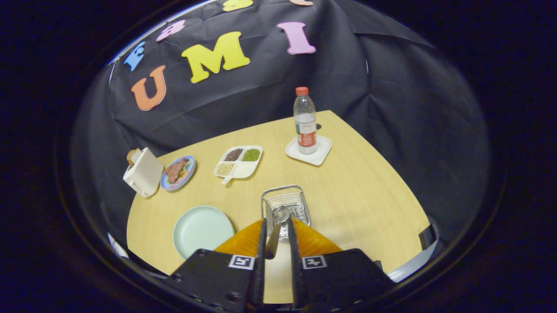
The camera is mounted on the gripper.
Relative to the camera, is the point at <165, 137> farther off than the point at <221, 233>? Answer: Yes
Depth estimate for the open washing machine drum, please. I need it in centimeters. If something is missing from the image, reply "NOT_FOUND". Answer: NOT_FOUND
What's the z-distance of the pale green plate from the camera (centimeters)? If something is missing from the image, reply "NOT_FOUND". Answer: 27.0 cm
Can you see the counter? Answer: Yes
